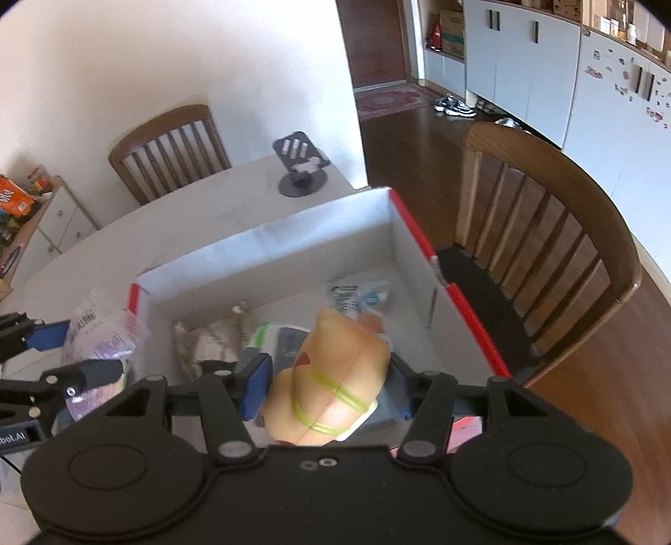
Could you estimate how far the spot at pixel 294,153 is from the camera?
17.1 inches

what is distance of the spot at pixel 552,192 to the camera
16.6 inches

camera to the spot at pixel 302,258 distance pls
12.6 inches

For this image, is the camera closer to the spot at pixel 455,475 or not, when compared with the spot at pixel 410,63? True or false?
true

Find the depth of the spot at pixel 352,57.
86.8 inches

